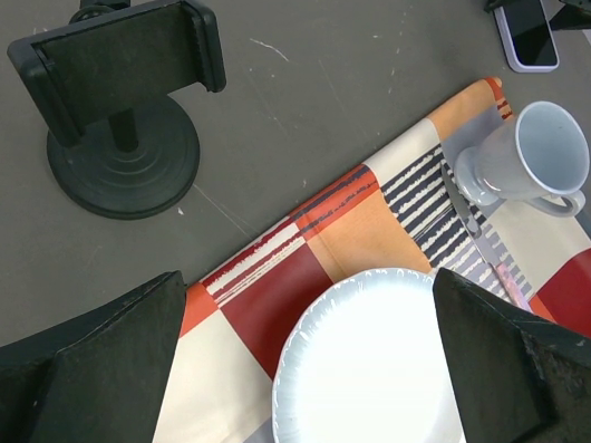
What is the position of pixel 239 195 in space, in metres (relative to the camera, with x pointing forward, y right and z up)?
(0.375, -0.048, 0.022)

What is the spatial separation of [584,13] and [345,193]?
33.8 cm

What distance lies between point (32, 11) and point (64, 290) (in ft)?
0.735

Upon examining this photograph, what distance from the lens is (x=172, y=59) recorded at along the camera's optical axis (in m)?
0.182

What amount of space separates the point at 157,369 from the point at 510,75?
0.536 metres

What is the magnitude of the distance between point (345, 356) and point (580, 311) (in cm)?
28.9

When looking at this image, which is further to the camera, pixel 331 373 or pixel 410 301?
pixel 410 301

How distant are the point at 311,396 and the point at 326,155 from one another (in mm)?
212

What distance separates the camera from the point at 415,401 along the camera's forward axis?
37.3 cm

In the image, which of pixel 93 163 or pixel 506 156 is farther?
pixel 506 156

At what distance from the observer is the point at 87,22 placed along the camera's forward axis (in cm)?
16.0

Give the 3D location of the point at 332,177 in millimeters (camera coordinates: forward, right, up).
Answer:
(408, 35, 41)

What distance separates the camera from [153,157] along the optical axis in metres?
0.341

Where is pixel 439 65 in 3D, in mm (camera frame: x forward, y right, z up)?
(480, 160, 173)

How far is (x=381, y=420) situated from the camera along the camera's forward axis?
361 mm

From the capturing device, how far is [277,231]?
0.366m

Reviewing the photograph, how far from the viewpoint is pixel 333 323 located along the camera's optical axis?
349 millimetres

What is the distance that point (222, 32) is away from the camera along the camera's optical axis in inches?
15.79

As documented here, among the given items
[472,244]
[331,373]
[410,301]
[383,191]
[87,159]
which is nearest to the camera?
[87,159]

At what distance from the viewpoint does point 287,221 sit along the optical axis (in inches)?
14.63

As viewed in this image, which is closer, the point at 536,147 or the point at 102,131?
the point at 102,131

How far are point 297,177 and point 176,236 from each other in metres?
0.118

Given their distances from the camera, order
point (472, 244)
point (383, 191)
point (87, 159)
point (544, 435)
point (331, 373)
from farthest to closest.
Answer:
1. point (472, 244)
2. point (383, 191)
3. point (331, 373)
4. point (87, 159)
5. point (544, 435)
